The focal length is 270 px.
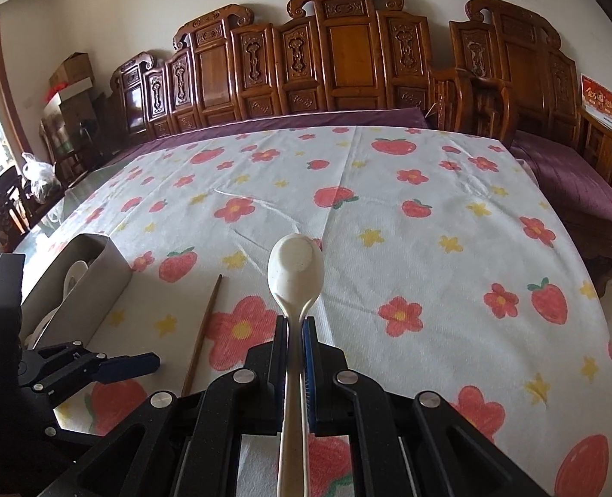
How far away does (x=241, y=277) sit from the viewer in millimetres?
240

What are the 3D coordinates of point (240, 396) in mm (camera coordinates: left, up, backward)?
(19, -44, -69)

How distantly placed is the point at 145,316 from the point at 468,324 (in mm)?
286

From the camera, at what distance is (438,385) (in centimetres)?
14.1

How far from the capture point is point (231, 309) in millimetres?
214

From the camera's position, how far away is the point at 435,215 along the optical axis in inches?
10.52

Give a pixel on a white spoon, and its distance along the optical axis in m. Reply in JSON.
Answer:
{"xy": [295, 266], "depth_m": 0.133}

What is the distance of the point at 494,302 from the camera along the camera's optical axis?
0.578ft

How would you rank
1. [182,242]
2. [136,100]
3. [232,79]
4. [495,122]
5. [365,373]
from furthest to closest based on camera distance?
1. [136,100]
2. [232,79]
3. [495,122]
4. [182,242]
5. [365,373]

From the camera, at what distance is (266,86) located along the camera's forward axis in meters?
1.083

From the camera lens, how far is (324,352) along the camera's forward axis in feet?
0.316

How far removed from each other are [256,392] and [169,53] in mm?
1801

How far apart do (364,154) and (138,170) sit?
1.884ft

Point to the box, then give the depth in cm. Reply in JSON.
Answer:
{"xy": [94, 280], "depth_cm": 21.0}

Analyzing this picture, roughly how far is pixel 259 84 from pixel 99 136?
4.187ft

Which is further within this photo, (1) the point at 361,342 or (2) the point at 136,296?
(2) the point at 136,296

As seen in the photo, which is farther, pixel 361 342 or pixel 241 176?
pixel 241 176

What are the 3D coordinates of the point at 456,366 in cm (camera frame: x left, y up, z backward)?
(-10.5, -7.9, -14.8)

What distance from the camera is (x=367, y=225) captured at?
271mm
